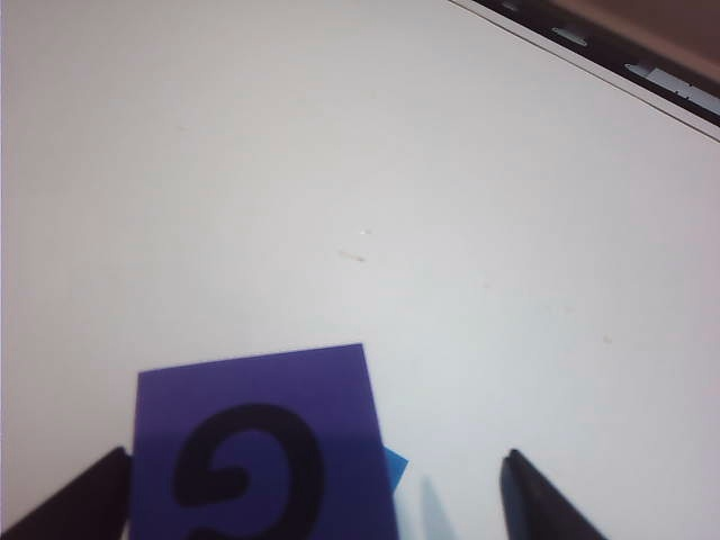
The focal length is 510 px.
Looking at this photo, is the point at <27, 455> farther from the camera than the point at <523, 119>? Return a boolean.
false

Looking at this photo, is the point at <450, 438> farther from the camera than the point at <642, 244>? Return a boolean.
false

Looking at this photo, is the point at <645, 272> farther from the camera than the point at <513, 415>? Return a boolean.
true

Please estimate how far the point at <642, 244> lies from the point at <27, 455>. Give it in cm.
Straight line: 31.0 cm.

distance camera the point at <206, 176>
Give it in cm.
I'd say 28.8 cm.

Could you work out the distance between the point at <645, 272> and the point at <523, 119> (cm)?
13.1 cm or so.

